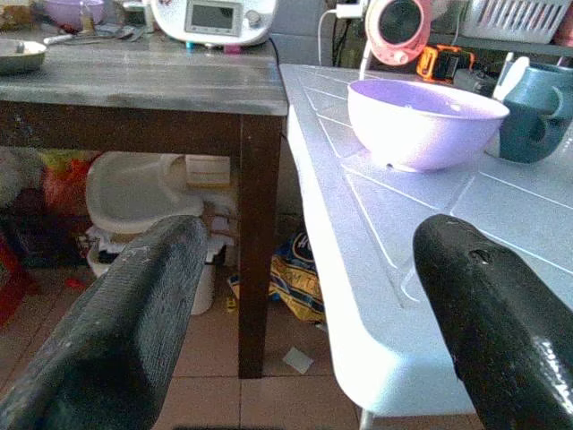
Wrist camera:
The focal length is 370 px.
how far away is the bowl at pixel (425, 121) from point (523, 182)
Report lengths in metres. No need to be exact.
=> 0.14 m
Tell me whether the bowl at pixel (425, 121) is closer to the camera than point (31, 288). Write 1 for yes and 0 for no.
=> 1
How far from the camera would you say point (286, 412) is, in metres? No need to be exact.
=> 0.85 m
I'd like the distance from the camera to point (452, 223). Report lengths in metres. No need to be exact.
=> 0.09 m
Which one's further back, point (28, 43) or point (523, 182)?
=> Point (28, 43)
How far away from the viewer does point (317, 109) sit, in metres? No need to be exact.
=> 0.50 m
